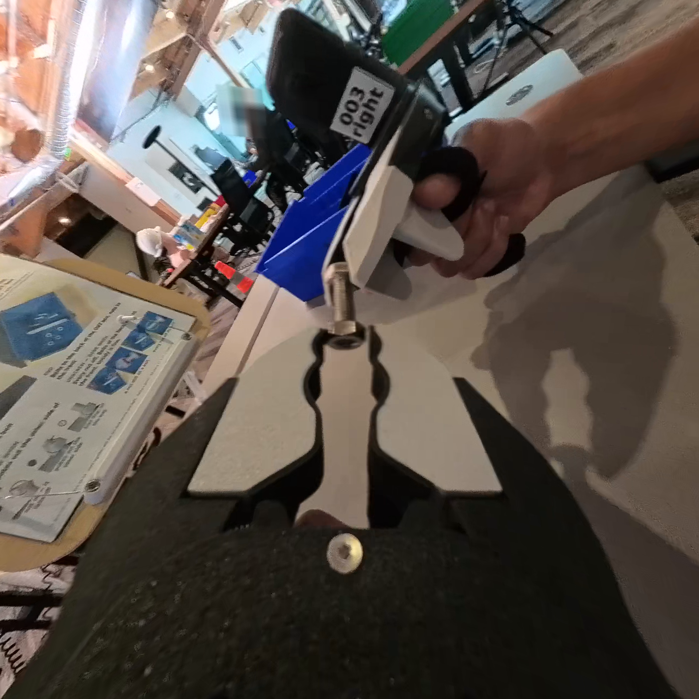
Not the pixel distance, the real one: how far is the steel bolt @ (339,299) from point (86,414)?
I'd say 367 mm.
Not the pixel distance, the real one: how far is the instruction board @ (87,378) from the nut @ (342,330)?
I'd say 383 mm.
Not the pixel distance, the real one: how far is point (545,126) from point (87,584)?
I'd say 291 mm.
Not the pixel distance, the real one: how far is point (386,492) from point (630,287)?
I'd say 233 mm.
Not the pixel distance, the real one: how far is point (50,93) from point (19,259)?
I'd say 5327 mm.
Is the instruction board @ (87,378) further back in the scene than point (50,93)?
no
